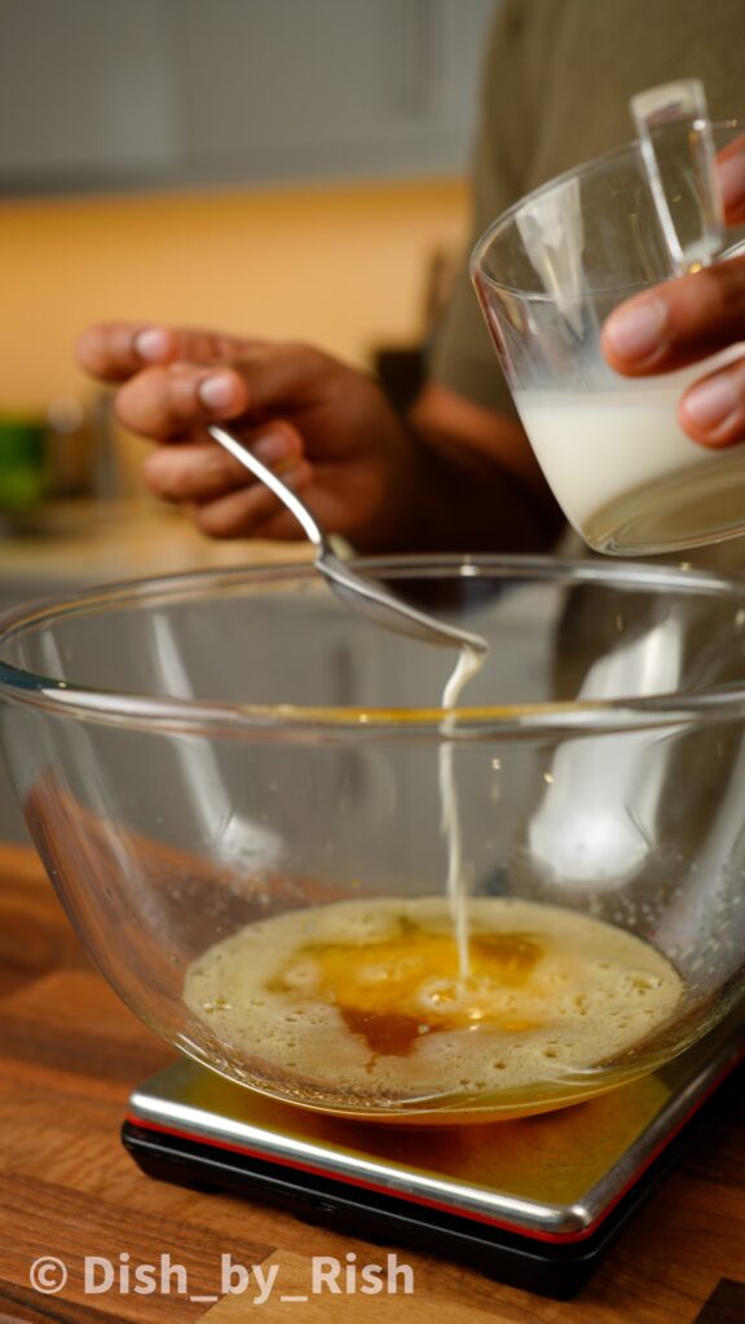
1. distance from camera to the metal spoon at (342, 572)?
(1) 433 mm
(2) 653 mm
2
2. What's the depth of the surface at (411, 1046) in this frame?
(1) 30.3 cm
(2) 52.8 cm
2
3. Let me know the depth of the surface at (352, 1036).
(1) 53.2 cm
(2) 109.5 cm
1
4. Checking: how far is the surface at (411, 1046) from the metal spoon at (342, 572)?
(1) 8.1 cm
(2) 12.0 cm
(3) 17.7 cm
3
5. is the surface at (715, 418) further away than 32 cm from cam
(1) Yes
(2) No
1
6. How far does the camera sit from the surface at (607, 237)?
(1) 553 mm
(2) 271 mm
1
